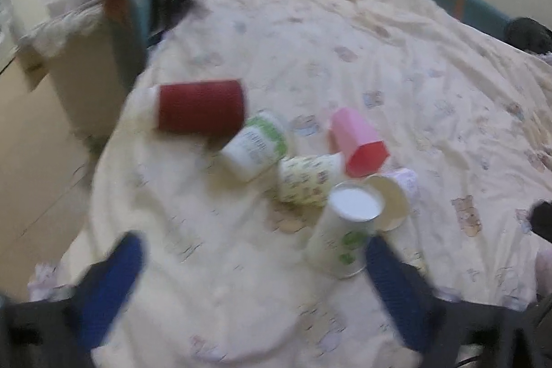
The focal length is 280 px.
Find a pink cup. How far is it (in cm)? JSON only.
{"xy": [357, 141], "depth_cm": 34.7}
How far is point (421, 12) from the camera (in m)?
0.888
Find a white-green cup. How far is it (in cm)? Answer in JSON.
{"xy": [258, 146], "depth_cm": 33.7}
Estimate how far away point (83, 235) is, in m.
0.285
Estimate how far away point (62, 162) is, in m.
1.007
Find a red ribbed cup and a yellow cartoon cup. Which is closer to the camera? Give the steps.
Red ribbed cup: pixel (199, 112), depth ≈ 35.2 cm
Yellow cartoon cup: pixel (307, 178), depth ≈ 30.8 cm
Comparison: 30.8 < 35.2
Answer: yellow cartoon cup
